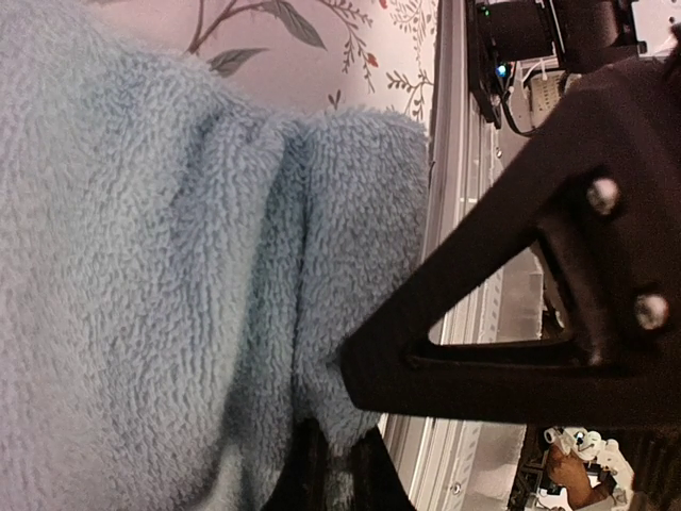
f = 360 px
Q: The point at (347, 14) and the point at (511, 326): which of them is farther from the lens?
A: Probably the point at (511, 326).
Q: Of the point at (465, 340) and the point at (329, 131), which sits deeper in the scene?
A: It would be the point at (465, 340).
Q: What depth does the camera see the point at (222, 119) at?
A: Looks like 76 mm.
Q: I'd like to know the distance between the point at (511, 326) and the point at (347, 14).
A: That's roughly 339 mm.
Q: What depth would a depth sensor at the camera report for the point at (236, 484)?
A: Estimated at 76 mm.
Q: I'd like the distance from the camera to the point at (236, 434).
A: Around 77 mm.
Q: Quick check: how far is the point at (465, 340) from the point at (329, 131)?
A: My estimate is 190 mm.
